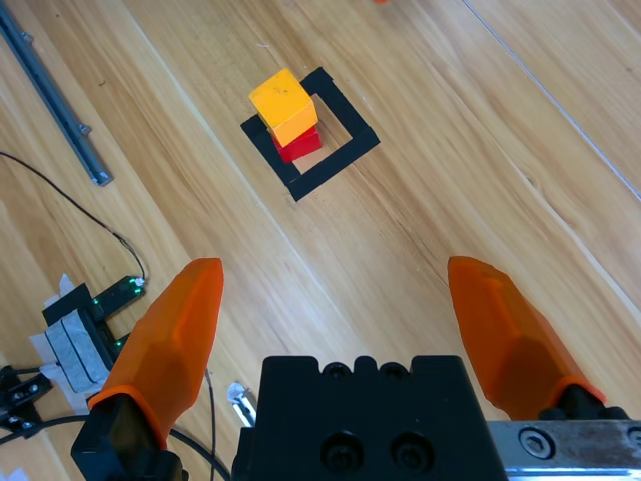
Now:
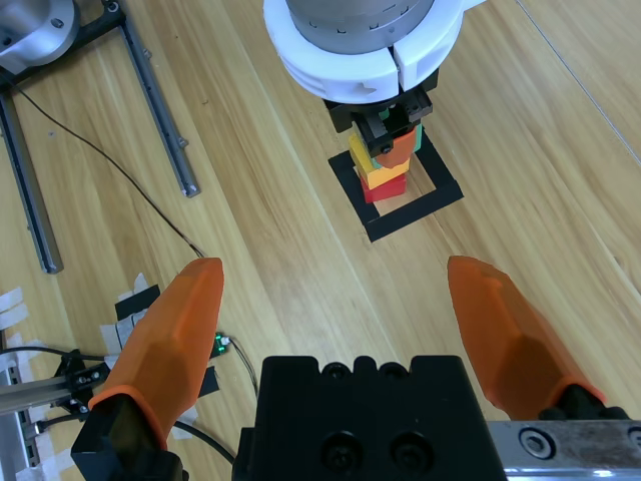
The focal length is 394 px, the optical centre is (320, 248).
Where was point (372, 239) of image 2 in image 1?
[296, 199]
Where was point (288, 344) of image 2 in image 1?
[229, 317]
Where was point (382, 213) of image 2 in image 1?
[302, 172]
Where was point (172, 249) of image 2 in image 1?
[94, 242]
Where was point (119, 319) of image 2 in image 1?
[49, 325]
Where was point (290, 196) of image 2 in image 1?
[208, 169]
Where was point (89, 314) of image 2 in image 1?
[15, 326]
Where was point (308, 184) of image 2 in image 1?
[225, 153]
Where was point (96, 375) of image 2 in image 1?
[35, 387]
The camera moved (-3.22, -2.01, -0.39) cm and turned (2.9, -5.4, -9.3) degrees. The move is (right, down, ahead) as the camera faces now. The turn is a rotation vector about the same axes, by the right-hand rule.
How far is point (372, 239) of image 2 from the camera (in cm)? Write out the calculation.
Match in image 1: (296, 199)
Lens distortion: small
Without the rotation = (296, 199) rotated by (-2.9, 5.4, 9.3) degrees = (340, 219)
Parallax in x = 340 - 372 = -32 px
Pixels from centre = 340 - 320 = 20 px
Depth = (focal length × move right - pixels from centre × move ahead) / parallax = (394 × (-3.22) - 20 × (-0.39)) / (-32) = (-1268.68 - (-7.8)) / (-32) = -1260.88 / (-32) = 39.4 cm
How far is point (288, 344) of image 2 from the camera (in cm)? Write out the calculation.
Match in image 1: (229, 317)
Lens distortion: small
Without the rotation = (229, 317) rotated by (-2.9, 5.4, 9.3) degrees = (255, 324)
Parallax in x = 255 - 288 = -33 px
Pixels from centre = 255 - 320 = -65 px
Depth = (focal length × move right - pixels from centre × move ahead) / parallax = (394 × (-3.22) - (-65) × (-0.39)) / (-33) = (-1268.68 - 25.35) / (-33) = -1294.03 / (-33) = 39.2 cm
